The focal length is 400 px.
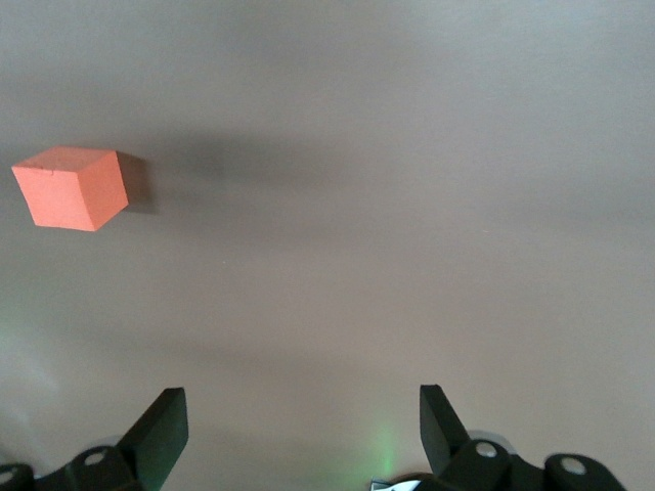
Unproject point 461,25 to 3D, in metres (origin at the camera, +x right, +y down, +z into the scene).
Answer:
(0.098, -0.166, 0.293)

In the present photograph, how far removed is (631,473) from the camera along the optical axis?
0.555m

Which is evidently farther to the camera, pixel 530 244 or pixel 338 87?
pixel 530 244

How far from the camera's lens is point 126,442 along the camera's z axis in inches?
4.49

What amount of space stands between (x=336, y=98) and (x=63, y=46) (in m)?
0.243

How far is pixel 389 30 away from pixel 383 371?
0.390 m

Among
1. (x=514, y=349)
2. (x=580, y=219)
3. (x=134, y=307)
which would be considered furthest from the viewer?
(x=134, y=307)

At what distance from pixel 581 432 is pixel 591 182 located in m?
0.369

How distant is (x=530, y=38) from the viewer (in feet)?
0.958

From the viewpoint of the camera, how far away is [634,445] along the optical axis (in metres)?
0.523

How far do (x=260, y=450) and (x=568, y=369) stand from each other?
480 millimetres

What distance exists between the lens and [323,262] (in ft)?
1.409

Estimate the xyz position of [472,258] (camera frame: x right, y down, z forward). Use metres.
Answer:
(0.144, 0.011, 0.402)

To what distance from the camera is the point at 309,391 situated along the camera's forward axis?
21.75 inches

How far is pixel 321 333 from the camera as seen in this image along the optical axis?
0.489 meters

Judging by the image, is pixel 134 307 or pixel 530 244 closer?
pixel 530 244

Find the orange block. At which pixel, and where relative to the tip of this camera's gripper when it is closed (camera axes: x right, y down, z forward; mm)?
[71,187], offset (-220, -113, 187)

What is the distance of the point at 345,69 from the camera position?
0.321 m
